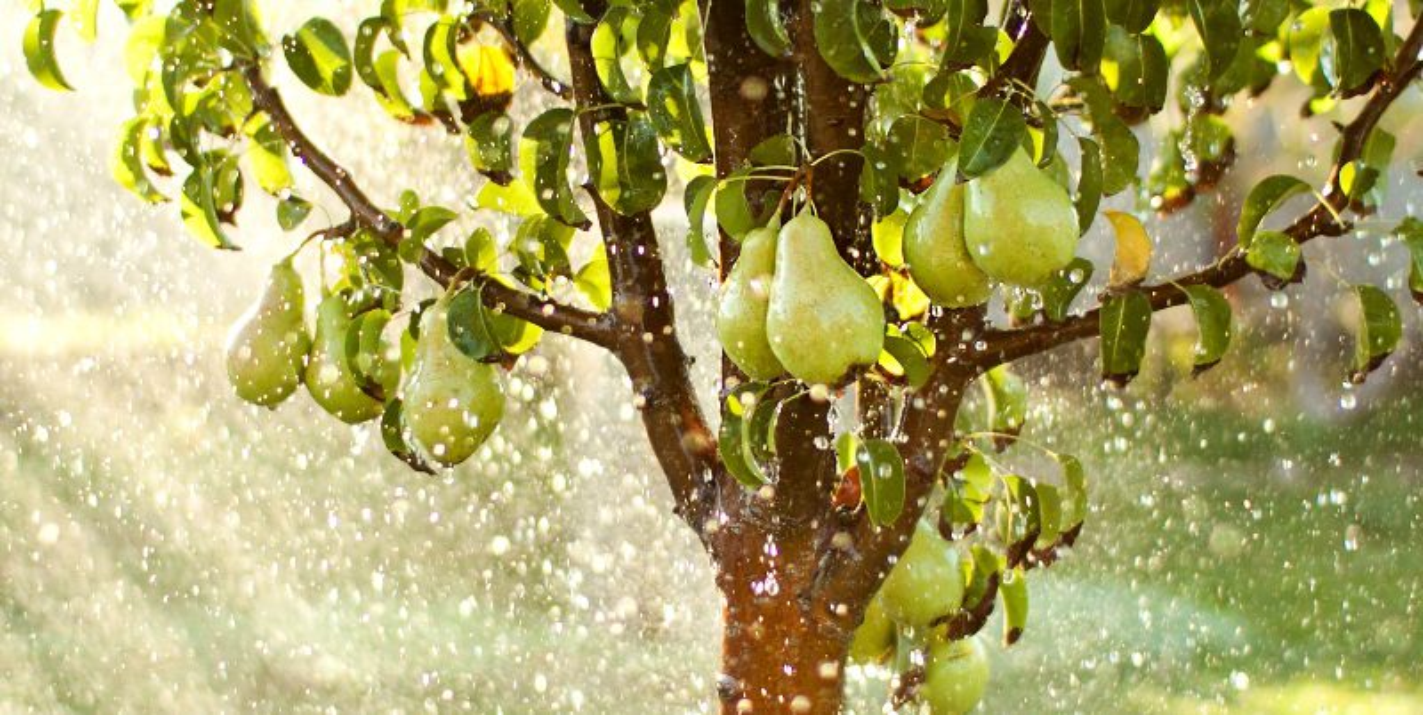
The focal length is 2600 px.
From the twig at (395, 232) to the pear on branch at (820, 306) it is 0.33 meters.
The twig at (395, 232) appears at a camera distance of 1.54 meters.
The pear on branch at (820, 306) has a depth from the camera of 1.32 meters.
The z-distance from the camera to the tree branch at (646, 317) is 1.52 meters.
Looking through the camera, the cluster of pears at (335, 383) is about 1.55 meters away.
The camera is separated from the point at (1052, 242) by 1.33 meters.
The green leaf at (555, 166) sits 1.46 meters from the camera.
